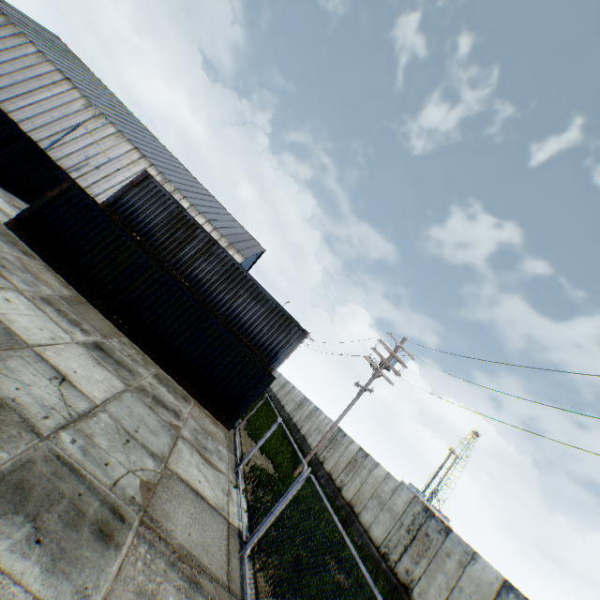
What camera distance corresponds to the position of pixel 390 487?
15.9 m

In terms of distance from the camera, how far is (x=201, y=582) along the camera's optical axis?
4852 millimetres

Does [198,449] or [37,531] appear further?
[198,449]

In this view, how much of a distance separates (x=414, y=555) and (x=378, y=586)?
2259 mm

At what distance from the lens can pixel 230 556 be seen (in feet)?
19.7

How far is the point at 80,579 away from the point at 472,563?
12900 millimetres

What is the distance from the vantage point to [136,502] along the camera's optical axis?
203 inches

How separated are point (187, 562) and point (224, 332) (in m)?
9.07

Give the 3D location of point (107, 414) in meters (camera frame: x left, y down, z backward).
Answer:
(4.27, 2.55, -6.65)

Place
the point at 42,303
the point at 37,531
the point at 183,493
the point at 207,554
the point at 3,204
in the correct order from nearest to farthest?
the point at 37,531 < the point at 207,554 < the point at 183,493 < the point at 42,303 < the point at 3,204

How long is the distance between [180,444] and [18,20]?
61871mm

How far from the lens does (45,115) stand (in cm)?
3634

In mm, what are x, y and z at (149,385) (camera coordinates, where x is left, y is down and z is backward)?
(5047, 2877, -10062)

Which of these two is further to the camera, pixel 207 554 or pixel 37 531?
pixel 207 554

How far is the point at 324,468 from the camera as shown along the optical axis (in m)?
21.6

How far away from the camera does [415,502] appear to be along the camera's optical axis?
14.2 metres

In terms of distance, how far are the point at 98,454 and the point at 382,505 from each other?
15.0 m

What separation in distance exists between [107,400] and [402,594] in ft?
43.2

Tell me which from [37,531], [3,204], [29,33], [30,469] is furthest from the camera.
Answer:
[29,33]

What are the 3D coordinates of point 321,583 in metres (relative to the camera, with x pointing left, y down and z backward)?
(-0.59, 7.97, -8.43)

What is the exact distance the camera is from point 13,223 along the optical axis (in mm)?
11891

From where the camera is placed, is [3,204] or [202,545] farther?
[3,204]

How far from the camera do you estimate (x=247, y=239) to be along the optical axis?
49.4 metres
